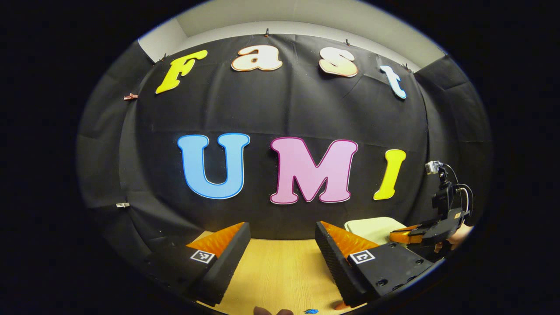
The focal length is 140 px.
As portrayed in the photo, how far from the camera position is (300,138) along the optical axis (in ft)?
1.653

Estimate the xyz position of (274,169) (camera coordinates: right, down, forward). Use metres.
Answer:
(-0.029, 0.027, 0.520)

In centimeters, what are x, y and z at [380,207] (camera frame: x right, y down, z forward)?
(49.9, 25.3, 55.1)

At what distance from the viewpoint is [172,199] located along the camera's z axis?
529 mm

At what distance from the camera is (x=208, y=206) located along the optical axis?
54.6cm

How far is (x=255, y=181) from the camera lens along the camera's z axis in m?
0.526

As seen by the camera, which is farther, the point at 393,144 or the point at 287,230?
the point at 287,230

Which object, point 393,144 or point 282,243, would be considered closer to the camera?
point 393,144

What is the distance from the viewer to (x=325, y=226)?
0.408 ft

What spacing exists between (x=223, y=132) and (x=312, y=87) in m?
0.403

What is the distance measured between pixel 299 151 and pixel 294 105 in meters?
0.200

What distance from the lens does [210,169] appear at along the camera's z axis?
0.501 metres

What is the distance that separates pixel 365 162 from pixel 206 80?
0.810m

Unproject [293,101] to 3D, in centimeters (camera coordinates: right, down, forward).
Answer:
(4.3, -26.5, 48.4)

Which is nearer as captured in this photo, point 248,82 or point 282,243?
point 248,82

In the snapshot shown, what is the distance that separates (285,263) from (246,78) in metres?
0.919

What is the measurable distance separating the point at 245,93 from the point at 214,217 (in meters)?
0.634

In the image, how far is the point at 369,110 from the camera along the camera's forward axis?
494 mm

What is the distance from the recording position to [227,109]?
47.5 centimetres

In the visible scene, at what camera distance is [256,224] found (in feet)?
1.927

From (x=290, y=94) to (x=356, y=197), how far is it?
0.559 m
